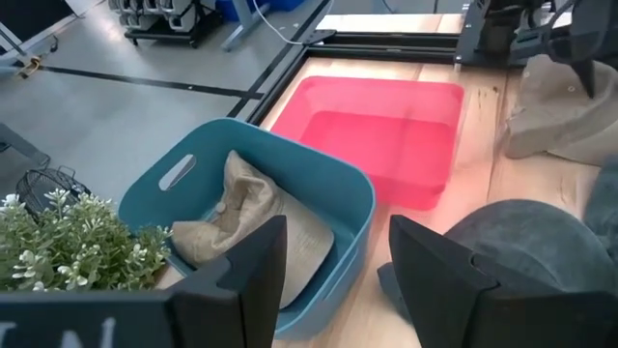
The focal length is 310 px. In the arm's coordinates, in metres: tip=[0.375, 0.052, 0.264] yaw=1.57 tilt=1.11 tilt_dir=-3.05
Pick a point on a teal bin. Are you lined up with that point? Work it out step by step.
Teal bin: at (319, 174)
Spot straight below the gripper: below the image
Gap right in the image ≈ -0.036 m
Gap up in the image ≈ 0.195 m
Image right, in the arm's axes = (cos(yaw), sin(yaw)) = (cos(1.57), sin(1.57)) = (0.001, 1.000)
Image up, in the arm's axes = (-sin(yaw), cos(yaw)) = (-1.000, 0.001)
Move = gap right × image right + gap up × image up = -0.036 × (0.001, 1.000) + 0.195 × (-1.000, 0.001) = (-0.195, -0.036) m
New position = tip + move = (0.375, 0.052) + (-0.195, -0.036) = (0.180, 0.016) m
Length of the move = √((-0.195)² + (-0.036)²) = 0.198 m
Lined up (within 0.02 m)? 0.198 ≥ 0.02, so no
